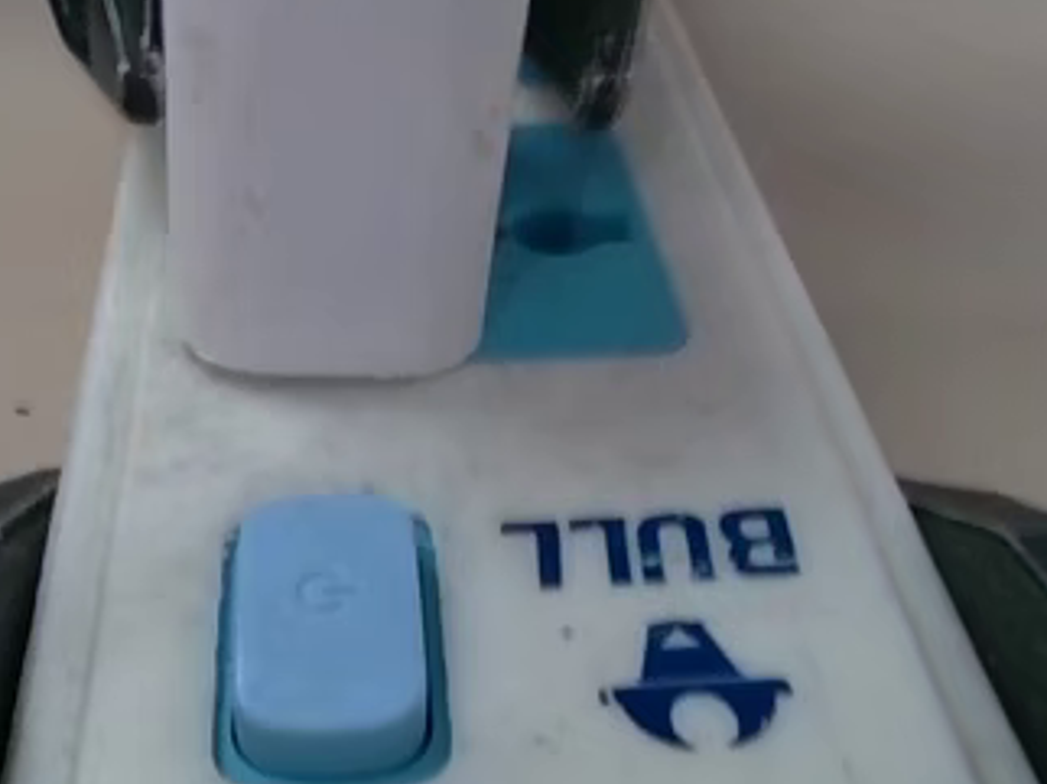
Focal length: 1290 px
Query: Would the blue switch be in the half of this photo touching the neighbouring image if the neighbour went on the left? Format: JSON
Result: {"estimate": "yes"}
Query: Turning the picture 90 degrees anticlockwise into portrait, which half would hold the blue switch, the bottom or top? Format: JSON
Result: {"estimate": "bottom"}
